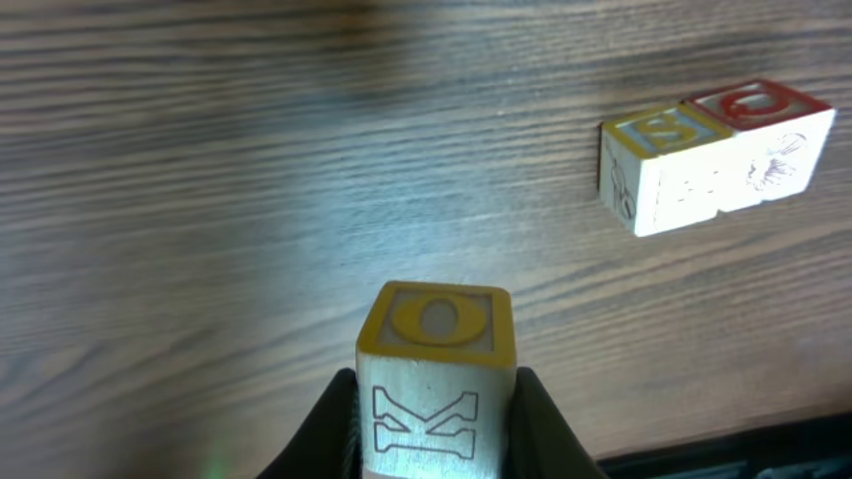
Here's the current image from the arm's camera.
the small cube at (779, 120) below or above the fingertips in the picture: above
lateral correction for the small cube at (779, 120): right
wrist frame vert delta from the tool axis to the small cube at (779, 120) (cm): up by 4.8
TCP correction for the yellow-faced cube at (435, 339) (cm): right by 0.3, then up by 1.9
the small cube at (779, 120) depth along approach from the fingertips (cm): 6.2
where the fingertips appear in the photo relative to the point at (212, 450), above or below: above
